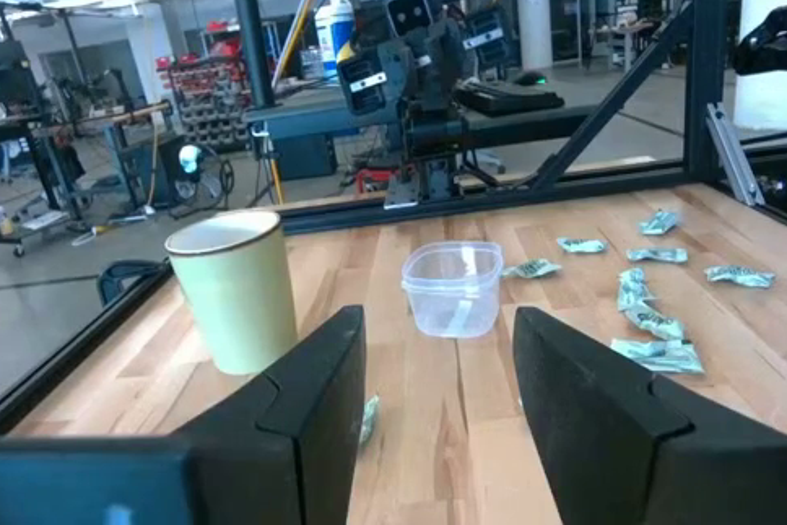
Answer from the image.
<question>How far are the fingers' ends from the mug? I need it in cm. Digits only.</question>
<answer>31.7</answer>
